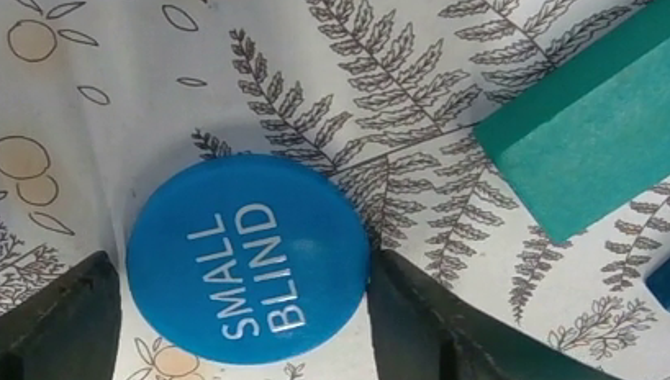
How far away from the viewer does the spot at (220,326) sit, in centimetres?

Estimated at 14.9 cm.

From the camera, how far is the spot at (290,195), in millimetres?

It's roughly 138 mm from the lens.

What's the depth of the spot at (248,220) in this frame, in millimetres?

About 138 mm.

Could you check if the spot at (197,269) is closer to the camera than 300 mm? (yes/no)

Yes

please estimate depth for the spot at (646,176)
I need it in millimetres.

136 mm.

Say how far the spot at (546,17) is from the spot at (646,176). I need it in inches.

They're about 1.3 in apart.

